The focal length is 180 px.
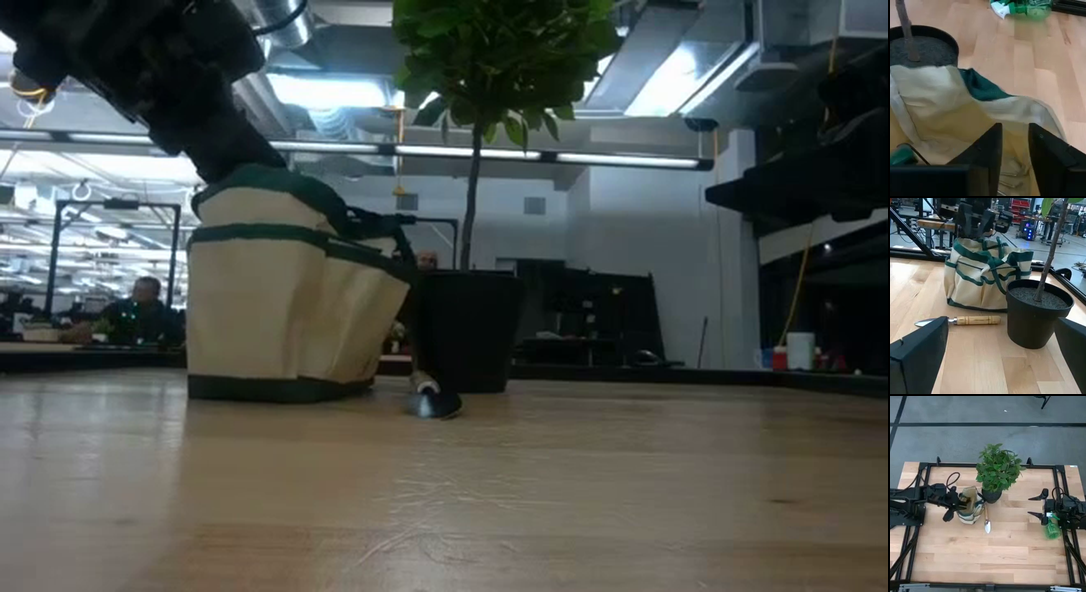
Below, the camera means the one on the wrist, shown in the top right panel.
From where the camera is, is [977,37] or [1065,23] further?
[1065,23]

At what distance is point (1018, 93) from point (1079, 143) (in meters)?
0.140

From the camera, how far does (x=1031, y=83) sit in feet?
1.198

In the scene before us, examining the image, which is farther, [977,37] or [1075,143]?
[977,37]

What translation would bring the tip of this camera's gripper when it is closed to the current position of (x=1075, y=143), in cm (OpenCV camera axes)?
(13.1, 5.8, 17.9)

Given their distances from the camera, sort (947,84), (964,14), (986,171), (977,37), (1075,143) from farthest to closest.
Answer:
(964,14) > (977,37) > (1075,143) > (947,84) > (986,171)

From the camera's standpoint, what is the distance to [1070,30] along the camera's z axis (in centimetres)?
51.9

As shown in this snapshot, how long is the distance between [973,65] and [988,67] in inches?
1.25

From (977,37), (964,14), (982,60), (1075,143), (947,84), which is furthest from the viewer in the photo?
(964,14)

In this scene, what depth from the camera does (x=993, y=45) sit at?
43.2 centimetres

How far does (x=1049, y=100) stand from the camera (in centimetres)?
34.2

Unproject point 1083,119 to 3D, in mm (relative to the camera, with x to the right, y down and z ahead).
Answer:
(180, 41, 321)

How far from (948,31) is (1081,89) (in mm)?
345

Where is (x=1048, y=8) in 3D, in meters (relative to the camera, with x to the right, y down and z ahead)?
(0.178, -0.263, 0.510)

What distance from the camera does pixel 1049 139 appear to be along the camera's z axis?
0.079 m

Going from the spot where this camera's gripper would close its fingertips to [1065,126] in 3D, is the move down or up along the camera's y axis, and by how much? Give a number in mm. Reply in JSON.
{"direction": "down", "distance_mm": 31}

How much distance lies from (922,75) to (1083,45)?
47.5cm

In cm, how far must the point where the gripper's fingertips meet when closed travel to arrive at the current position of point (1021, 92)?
24.5

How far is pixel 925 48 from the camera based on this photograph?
0.271m

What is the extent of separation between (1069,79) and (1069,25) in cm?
25.5

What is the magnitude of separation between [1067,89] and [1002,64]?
148mm

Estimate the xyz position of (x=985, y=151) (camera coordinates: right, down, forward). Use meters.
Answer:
(-0.001, 0.021, 0.068)

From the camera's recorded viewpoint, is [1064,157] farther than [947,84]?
No

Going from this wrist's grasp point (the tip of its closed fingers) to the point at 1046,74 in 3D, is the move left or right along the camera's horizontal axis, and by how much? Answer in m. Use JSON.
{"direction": "right", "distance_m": 0.115}

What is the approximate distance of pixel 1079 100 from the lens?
34.9 centimetres

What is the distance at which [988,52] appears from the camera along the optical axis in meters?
0.413

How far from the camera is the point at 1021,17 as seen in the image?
0.535 m
